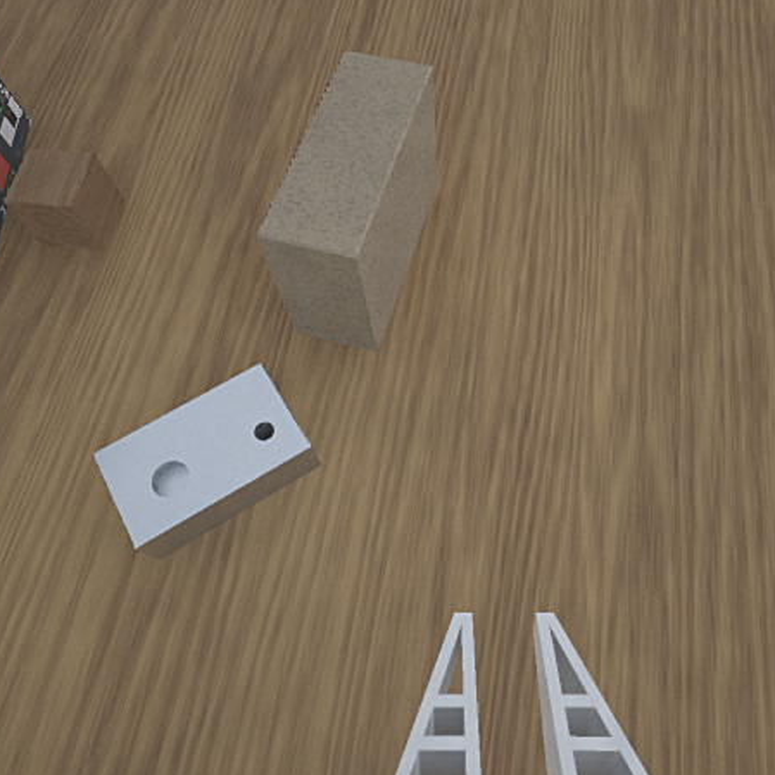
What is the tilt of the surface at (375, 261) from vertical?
approximately 0 degrees
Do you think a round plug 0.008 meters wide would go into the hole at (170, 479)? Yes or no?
yes
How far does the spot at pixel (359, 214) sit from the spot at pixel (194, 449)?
approximately 0.090 meters
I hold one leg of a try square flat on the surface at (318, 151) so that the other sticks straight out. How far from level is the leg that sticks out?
approximately 90 degrees
